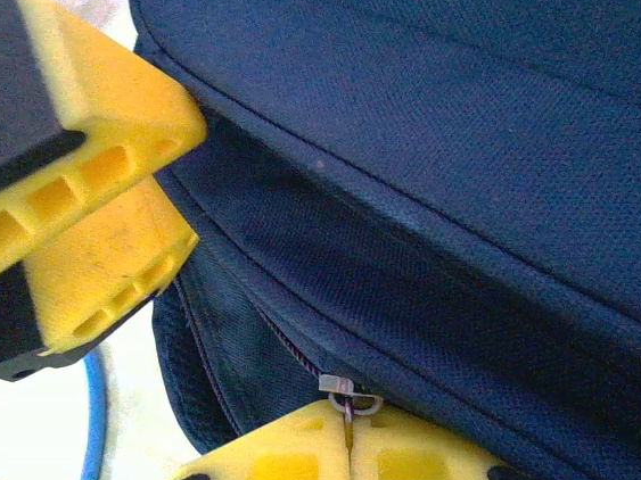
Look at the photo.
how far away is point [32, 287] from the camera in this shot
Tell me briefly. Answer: Somewhere near 4.7 in.
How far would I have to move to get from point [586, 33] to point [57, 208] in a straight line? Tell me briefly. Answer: Around 4.0 in, point to point.
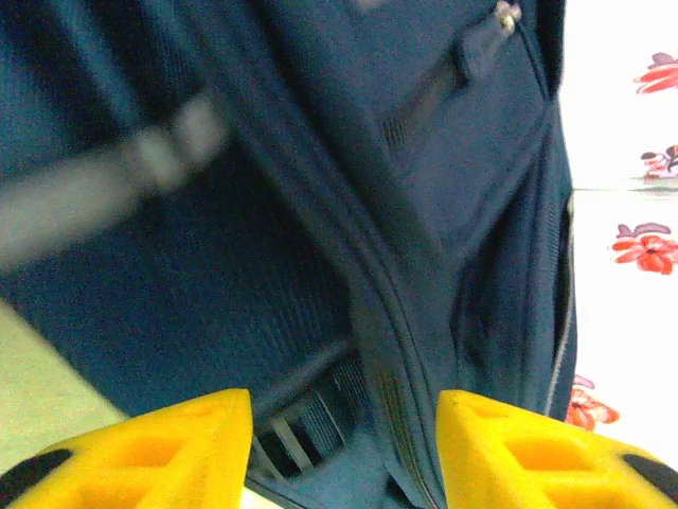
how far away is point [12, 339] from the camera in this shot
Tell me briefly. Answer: Somewhere near 4.3 in.
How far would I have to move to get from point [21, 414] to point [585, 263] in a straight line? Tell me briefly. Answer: Around 30.8 in, point to point.
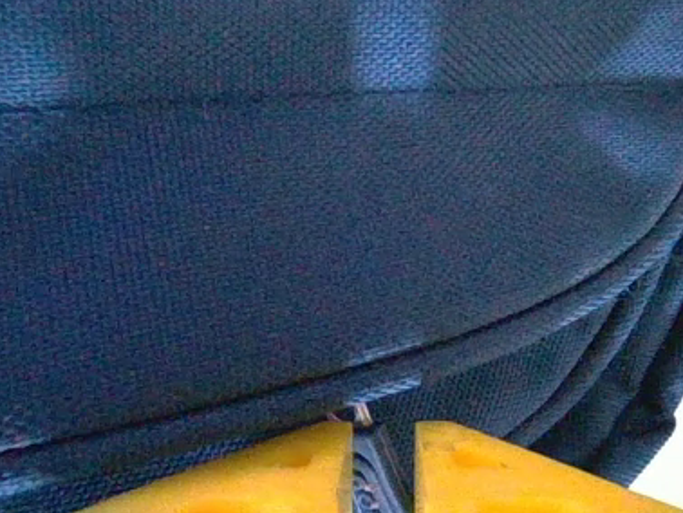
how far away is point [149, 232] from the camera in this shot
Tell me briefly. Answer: Somewhere near 3.2 in.
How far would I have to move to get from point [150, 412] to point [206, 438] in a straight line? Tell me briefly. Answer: Around 0.3 in, point to point.
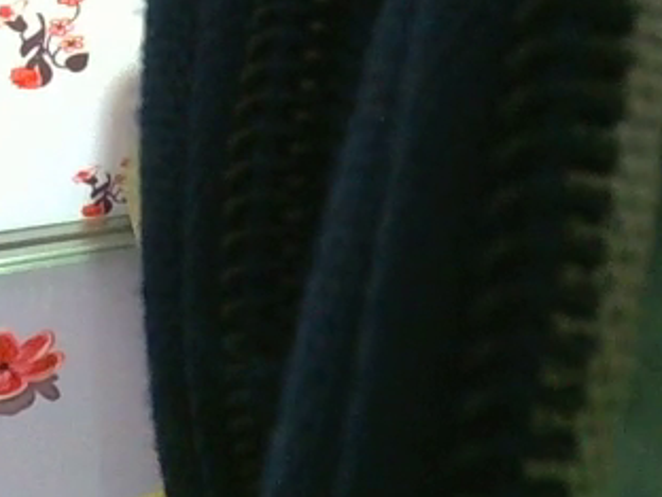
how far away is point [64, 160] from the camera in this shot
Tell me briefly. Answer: Somewhere near 29.6 in.
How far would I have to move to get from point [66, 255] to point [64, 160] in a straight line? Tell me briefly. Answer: Around 6.0 in, point to point.
